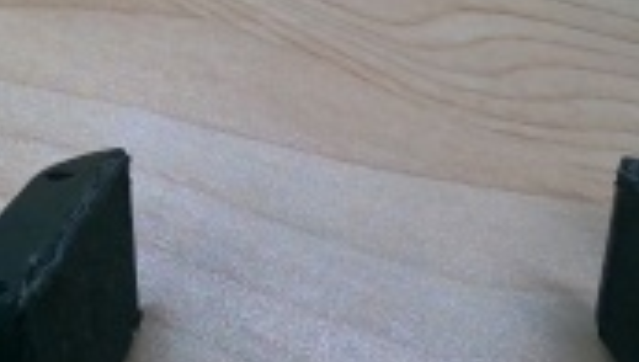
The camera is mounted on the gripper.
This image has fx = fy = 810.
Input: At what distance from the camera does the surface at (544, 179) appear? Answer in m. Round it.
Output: 0.12
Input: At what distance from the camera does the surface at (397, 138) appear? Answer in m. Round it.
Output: 0.13
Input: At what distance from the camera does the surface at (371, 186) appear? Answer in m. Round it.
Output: 0.12
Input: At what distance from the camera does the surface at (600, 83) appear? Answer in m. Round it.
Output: 0.13
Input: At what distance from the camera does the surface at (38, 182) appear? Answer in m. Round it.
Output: 0.08
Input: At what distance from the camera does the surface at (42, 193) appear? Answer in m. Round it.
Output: 0.08
